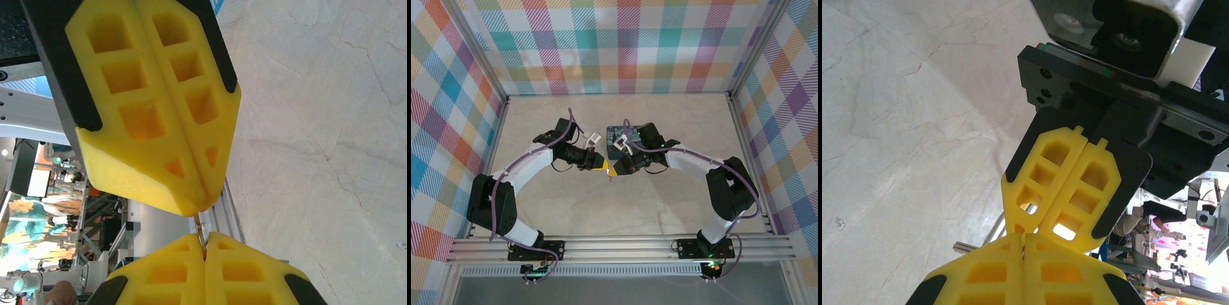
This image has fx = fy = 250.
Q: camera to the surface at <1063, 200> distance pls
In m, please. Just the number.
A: 0.104
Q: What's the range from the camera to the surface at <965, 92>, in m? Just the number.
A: 0.313
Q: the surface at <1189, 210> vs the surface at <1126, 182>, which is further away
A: surface at <1189, 210>
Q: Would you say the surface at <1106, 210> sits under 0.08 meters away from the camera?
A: No
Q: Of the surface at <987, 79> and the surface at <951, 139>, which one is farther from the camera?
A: surface at <987, 79>
